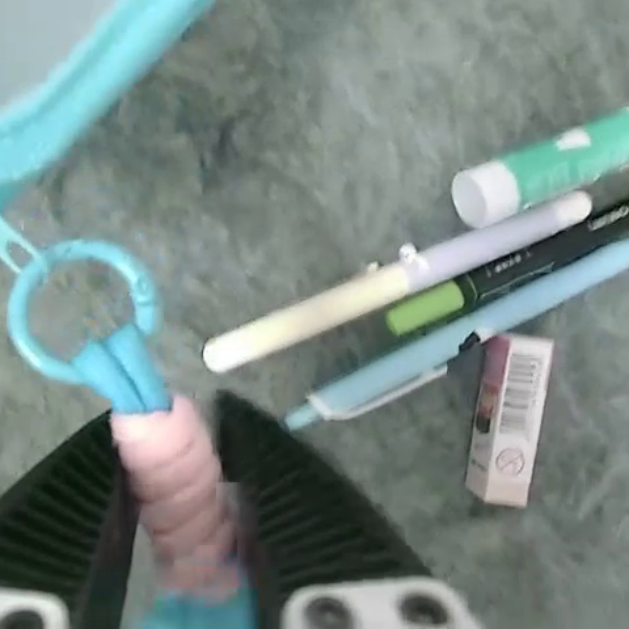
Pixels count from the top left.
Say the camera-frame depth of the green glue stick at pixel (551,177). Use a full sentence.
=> The estimated depth of the green glue stick at pixel (551,177) from the camera is 192 mm.
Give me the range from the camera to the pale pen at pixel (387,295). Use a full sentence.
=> The camera is separated from the pale pen at pixel (387,295) by 200 mm.
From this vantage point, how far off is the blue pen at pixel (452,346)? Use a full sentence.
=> The blue pen at pixel (452,346) appears at a camera distance of 203 mm.
